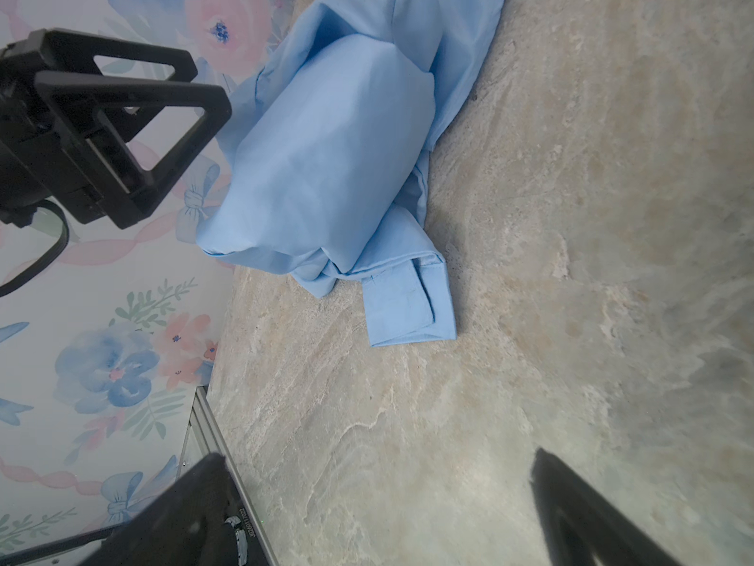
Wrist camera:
What forward distance along the gripper's axis separates the fingertips from the blue cloth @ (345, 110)? Roughly is fine.
roughly 159 mm
To point the jaws dead-on at the blue cloth, how much should they move horizontally and vertically in the gripper's own frame? Roughly is fine.
20 mm to the left, 89 mm up
